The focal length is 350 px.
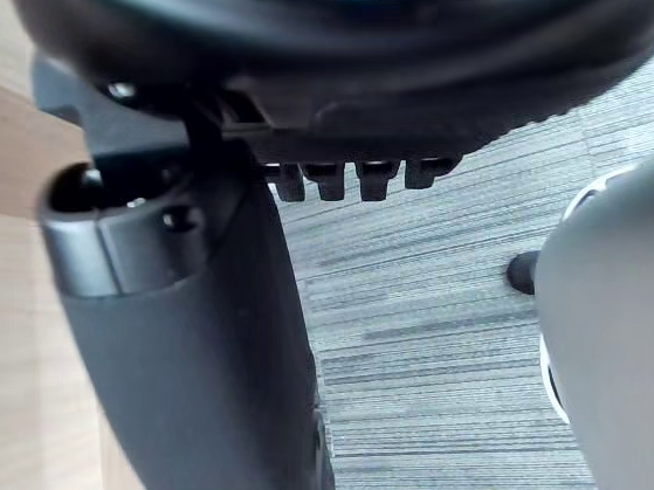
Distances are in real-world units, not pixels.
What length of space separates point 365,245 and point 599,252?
483 millimetres

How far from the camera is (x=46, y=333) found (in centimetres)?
67.2

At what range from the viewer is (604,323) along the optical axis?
5.76 inches

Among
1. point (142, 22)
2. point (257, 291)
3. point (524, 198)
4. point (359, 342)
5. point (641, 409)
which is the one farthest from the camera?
point (359, 342)

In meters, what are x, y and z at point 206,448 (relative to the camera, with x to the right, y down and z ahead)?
(-0.022, 0.037, 0.064)

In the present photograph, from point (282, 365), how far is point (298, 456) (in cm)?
2.4

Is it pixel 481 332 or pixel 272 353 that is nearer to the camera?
pixel 272 353

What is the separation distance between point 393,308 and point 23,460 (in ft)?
2.240

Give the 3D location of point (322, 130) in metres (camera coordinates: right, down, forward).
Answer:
(-0.001, -0.021, 0.065)

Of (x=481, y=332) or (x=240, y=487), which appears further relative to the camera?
(x=481, y=332)

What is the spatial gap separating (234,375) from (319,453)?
4.7cm

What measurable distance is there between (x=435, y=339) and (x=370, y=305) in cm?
12.1

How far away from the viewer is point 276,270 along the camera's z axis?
0.073 meters

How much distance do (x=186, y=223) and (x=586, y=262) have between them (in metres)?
0.173

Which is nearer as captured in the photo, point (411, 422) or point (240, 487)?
point (240, 487)

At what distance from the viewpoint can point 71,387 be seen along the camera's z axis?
2.306 feet

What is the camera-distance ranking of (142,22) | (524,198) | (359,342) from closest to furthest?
(142,22)
(524,198)
(359,342)

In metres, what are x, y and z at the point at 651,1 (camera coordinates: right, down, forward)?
(0.042, -0.031, 0.044)

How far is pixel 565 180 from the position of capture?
53.1 cm

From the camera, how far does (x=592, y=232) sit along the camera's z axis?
157 mm

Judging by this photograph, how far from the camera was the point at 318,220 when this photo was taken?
0.670 m

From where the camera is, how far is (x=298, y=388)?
0.261 feet

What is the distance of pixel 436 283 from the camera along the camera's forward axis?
1.909ft
